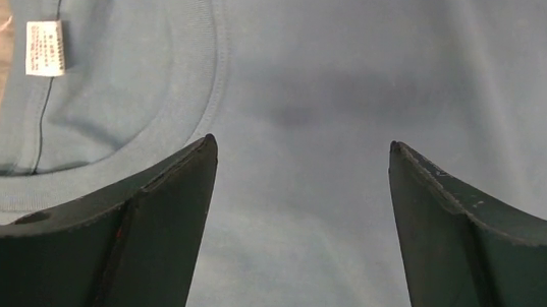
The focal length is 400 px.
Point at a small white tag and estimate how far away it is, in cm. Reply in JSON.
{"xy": [46, 60], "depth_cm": 20.1}
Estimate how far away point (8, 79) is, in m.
0.203
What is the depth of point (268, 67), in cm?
21.0
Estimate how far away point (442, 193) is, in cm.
9.4
